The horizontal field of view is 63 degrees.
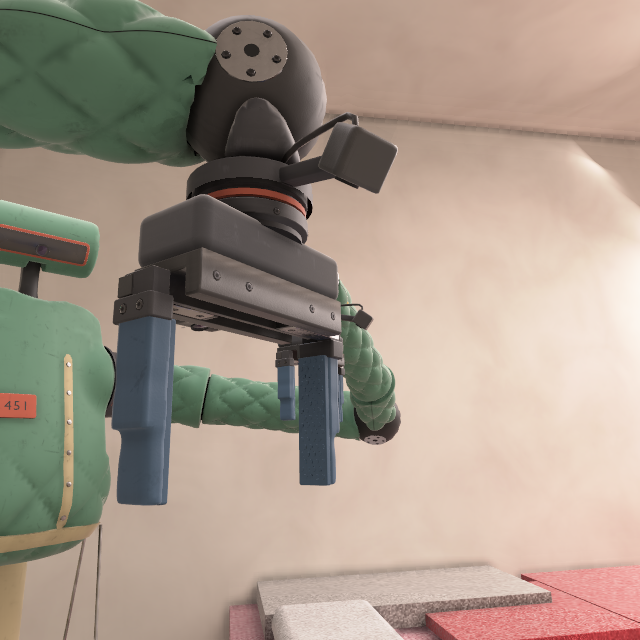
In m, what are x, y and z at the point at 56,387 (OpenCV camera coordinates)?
(-0.471, 0.121, 0.928)

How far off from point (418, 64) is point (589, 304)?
4.490 ft

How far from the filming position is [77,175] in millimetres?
2212

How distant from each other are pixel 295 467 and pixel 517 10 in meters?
1.940

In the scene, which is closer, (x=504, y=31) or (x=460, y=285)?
(x=504, y=31)

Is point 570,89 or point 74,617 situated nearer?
point 74,617

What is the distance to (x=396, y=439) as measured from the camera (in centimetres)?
217.1

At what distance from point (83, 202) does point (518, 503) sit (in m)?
2.232

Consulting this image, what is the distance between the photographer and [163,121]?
0.893 ft

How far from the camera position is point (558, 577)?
79.09 inches

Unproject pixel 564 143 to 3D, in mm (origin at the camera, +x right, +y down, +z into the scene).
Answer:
(1275, -921, 2708)

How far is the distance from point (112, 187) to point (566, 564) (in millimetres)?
2490

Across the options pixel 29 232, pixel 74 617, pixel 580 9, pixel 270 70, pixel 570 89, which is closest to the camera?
pixel 270 70

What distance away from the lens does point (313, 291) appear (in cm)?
28.8

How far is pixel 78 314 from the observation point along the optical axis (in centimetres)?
102.8

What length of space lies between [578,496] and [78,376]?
2.125 m

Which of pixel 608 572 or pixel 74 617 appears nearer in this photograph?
pixel 74 617

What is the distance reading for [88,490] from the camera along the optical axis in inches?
36.59

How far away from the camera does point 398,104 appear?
2.452 metres

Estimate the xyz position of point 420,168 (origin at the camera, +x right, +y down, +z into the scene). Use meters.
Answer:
(0.487, -0.735, 2.518)

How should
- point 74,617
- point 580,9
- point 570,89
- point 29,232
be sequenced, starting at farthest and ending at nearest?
point 570,89
point 580,9
point 74,617
point 29,232

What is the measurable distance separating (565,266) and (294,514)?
172.0 cm

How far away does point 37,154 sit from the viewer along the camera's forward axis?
7.231 ft
